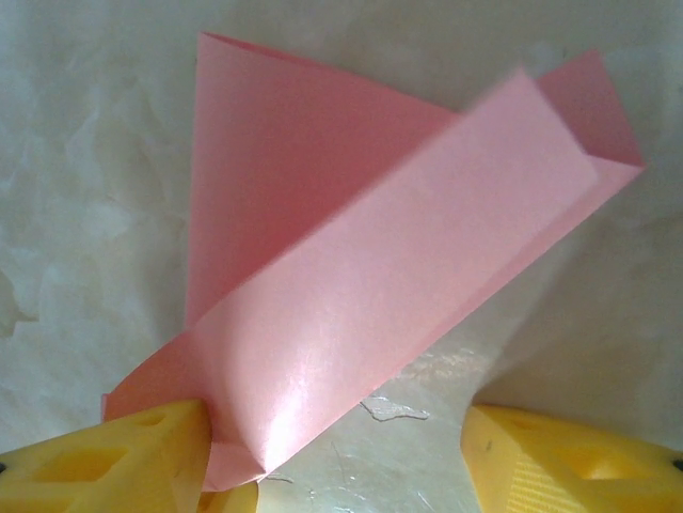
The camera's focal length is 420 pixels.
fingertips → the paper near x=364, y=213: 4.7 centimetres
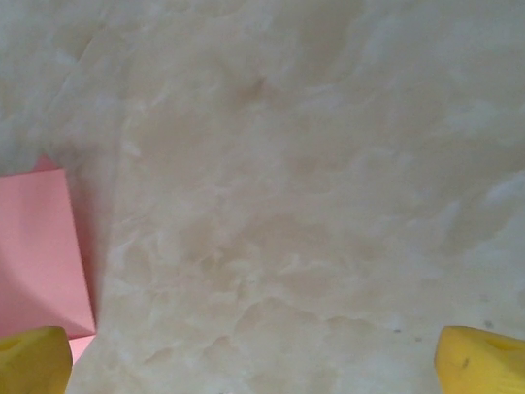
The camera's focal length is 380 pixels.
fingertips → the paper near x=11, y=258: 19.7 centimetres
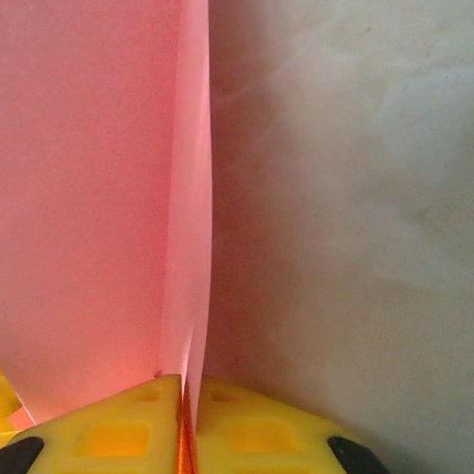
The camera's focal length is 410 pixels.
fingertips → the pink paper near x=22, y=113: 7.8 centimetres
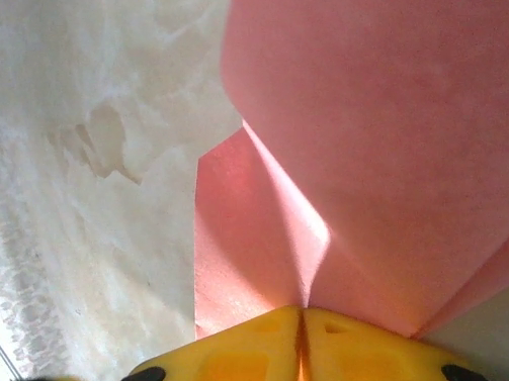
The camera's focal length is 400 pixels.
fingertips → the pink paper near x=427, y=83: 6.2 centimetres
